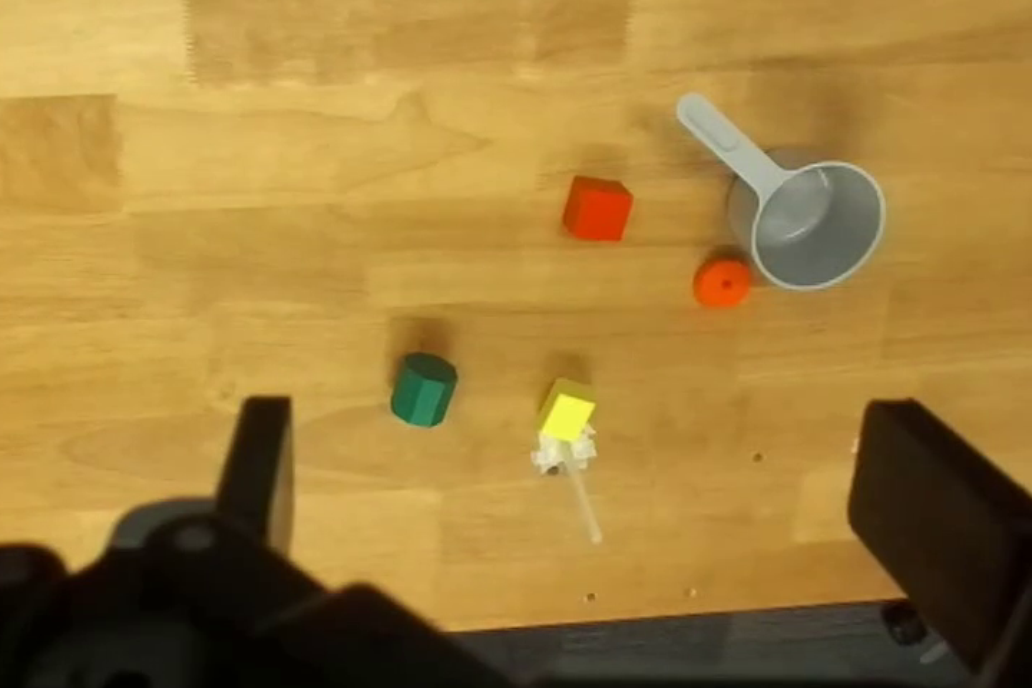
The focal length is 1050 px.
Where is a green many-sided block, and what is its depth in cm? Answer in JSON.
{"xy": [430, 376], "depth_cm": 71.1}
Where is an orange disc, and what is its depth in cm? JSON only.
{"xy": [723, 280], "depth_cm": 72.3}
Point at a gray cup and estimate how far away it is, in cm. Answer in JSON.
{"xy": [806, 204], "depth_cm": 71.3}
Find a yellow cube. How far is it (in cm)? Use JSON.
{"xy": [571, 397], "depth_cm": 73.0}
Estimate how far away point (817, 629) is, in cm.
184.4
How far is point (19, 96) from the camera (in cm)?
63.5
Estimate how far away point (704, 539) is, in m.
0.839
